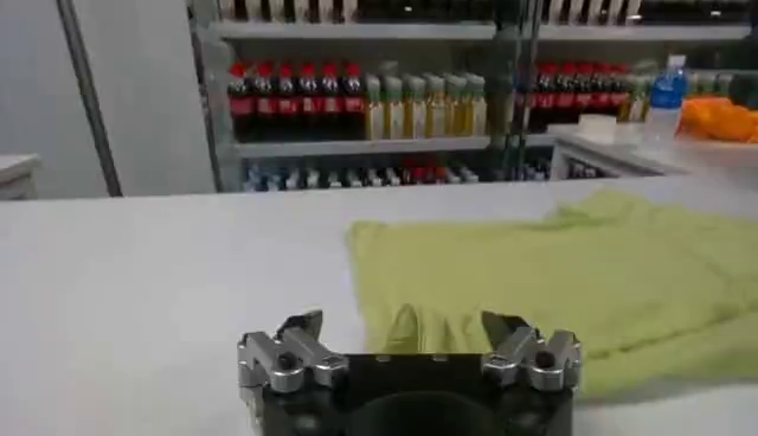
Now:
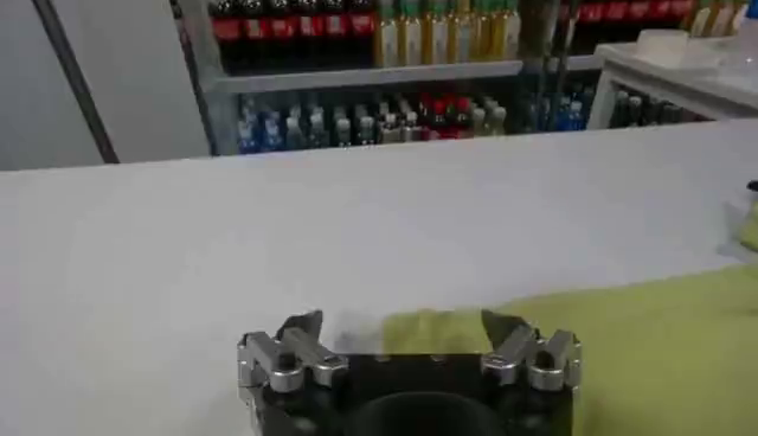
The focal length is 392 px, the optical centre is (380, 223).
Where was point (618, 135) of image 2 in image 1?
[542, 185]
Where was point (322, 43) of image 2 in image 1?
[320, 119]
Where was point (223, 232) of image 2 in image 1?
[238, 237]
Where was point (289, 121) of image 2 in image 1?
[288, 182]
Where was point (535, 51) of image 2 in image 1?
[499, 129]
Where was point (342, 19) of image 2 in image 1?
[338, 100]
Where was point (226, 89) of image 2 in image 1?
[237, 153]
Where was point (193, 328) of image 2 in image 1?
[218, 285]
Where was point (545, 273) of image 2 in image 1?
[462, 261]
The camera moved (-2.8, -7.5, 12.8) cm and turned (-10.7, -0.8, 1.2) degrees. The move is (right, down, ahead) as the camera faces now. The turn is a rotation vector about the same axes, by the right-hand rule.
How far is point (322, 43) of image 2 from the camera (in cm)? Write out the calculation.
Match in image 1: (320, 119)
Lens distortion: small
With the camera's turn undone = (320, 119) rotated by (10.7, 0.8, -1.2) degrees = (318, 37)
Shift in y = 37 - 43 = -6 px, too small to triangulate
Estimated depth: about 108.6 cm
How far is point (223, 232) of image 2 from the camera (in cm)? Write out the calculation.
Match in image 1: (238, 237)
Lens distortion: small
With the camera's turn undone = (238, 237) rotated by (10.7, 0.8, -1.2) degrees = (242, 166)
Shift in y = 166 - 232 = -66 px
Pixels from centre = 166 - 223 = -57 px
Depth = (focal length * move down - pixels from centre * move ahead) / shift = (392 * (-7.5) - (-57) * 12.8) / (-66) = (-2940 - (-729.6)) / (-66) = -2210.4 / (-66) = 33.5 cm
